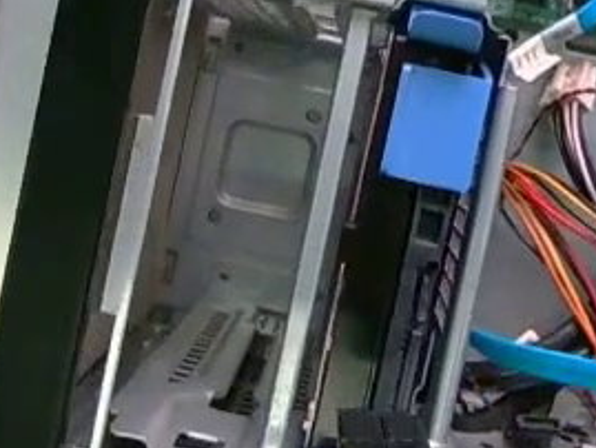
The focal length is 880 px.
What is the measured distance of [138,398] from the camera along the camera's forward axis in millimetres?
237

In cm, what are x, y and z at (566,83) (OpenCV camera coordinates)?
(10.2, -5.4, 32.7)

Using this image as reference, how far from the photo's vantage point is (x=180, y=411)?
238mm

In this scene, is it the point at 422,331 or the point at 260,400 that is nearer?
the point at 422,331

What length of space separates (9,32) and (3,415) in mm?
212

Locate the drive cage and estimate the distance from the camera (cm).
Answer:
(224, 238), 36.1 cm

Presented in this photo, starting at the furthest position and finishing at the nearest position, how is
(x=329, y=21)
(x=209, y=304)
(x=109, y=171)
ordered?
(x=209, y=304), (x=329, y=21), (x=109, y=171)

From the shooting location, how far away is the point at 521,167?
0.299m

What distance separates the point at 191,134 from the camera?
0.356m

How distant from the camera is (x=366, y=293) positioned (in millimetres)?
208

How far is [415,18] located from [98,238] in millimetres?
83

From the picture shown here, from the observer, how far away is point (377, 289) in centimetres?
20.7

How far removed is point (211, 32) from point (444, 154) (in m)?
0.176

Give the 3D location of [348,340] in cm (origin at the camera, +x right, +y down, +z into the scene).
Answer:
(1.2, 2.7, 20.9)

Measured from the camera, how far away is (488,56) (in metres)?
0.203

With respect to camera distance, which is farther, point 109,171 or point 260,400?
point 260,400

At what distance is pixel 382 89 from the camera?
20.1 centimetres

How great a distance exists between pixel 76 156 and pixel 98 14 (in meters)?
0.031
